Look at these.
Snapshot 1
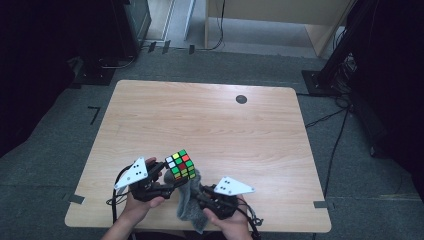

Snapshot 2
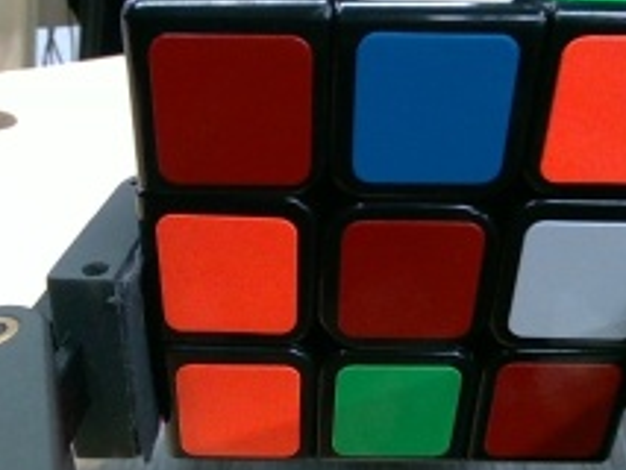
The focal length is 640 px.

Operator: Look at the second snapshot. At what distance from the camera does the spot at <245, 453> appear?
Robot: 0.094 m.
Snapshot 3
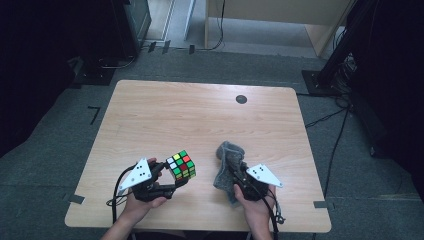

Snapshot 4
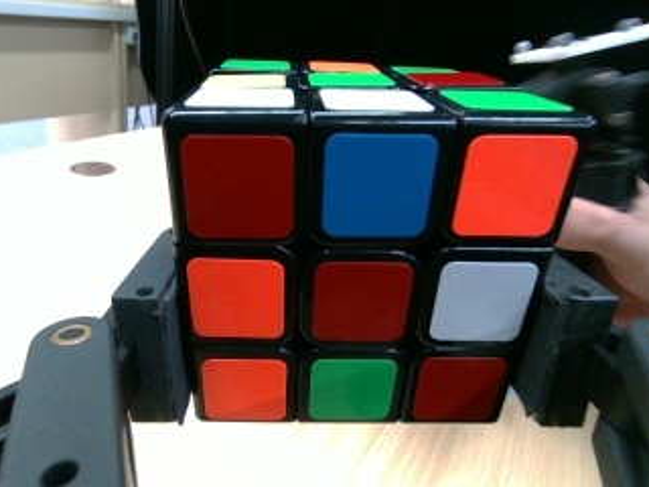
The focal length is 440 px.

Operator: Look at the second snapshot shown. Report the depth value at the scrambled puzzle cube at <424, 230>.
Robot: 0.077 m.
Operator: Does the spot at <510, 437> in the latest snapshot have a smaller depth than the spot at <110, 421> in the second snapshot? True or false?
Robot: False.
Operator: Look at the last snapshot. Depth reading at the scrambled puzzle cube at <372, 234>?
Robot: 0.074 m.
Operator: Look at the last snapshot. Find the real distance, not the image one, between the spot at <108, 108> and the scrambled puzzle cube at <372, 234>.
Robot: 2.015 m.
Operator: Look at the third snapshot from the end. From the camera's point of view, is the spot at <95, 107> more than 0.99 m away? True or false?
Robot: False.
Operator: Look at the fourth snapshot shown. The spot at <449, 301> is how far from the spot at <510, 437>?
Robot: 0.218 m.
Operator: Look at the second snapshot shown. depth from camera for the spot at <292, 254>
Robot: 0.079 m.
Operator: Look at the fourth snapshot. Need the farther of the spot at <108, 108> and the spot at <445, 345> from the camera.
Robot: The spot at <108, 108>.
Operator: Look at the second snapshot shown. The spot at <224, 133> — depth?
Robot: 0.072 m.
